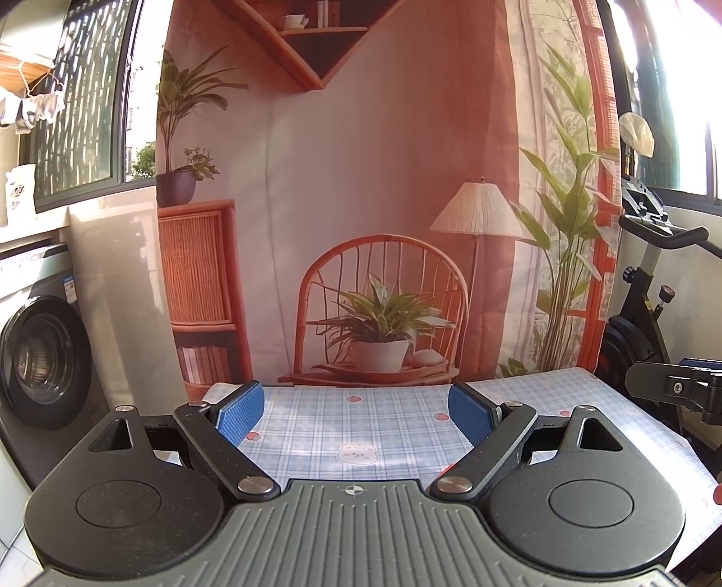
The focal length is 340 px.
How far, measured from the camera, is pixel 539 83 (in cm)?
62.6

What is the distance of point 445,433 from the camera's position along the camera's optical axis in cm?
57.5

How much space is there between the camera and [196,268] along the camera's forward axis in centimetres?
72.9

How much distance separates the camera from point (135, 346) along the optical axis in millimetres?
1177

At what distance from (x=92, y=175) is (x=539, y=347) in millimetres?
1851

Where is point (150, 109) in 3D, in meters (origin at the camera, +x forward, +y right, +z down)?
(1.033, -0.840, -0.809)

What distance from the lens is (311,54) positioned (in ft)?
1.96

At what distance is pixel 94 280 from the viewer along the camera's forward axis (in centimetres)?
107.7

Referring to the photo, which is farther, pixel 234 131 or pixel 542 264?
pixel 542 264

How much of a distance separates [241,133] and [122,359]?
1.10m

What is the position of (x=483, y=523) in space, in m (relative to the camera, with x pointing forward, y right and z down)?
(0.048, 0.023, 0.039)

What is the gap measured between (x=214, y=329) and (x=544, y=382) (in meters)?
0.82

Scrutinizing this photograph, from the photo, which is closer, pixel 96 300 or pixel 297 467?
pixel 297 467

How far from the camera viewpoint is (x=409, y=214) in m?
0.72

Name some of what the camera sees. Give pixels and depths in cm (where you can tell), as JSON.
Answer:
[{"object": "washing machine", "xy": [41, 357]}, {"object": "table", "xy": [361, 434], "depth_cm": 58.3}, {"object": "hanging printed backdrop", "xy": [384, 181], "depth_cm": 70.0}]

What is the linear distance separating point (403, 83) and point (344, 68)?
134 millimetres

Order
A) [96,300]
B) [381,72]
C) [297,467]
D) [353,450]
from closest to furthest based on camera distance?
[297,467] → [353,450] → [381,72] → [96,300]

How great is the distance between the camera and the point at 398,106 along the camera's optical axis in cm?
64.6
